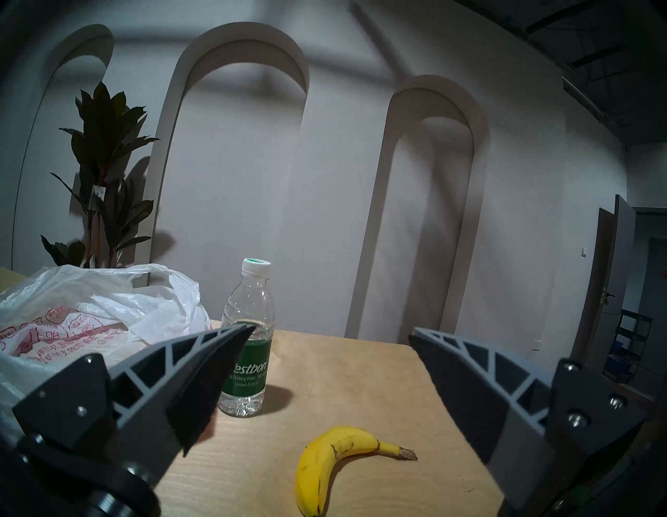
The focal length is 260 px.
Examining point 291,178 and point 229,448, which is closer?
point 229,448

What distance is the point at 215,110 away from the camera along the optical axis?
1492 mm

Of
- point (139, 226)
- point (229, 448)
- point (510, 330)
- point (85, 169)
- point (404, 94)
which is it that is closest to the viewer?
point (229, 448)

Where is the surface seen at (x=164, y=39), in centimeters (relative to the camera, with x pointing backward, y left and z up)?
(-120.7, 100.3, 132.9)

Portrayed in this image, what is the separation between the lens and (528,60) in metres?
1.669

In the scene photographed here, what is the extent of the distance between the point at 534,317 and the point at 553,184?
109.8 centimetres

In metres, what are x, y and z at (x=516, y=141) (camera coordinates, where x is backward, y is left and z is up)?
(-1.690, -1.398, 0.873)

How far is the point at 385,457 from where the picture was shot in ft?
0.849

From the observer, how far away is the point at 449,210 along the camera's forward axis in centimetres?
184.3

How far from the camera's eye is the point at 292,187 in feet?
4.740

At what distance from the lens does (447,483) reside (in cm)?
22.3

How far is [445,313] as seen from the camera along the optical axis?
187.2 cm

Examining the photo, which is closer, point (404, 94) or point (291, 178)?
point (291, 178)

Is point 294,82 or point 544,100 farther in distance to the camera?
point 544,100

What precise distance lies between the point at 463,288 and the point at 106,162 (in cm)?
228.8

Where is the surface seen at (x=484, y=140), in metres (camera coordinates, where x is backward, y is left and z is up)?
(-1.715, -1.137, 0.866)

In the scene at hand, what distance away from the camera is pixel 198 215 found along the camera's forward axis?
154.4 cm

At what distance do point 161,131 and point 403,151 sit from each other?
5.115ft

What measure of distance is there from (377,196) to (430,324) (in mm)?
1049

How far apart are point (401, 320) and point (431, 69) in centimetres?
176.6

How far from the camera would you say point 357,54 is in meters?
1.427

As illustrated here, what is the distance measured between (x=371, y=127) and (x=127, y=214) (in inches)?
58.53

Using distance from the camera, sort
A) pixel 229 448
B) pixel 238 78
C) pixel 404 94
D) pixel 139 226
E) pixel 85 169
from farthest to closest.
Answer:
pixel 404 94, pixel 238 78, pixel 139 226, pixel 85 169, pixel 229 448
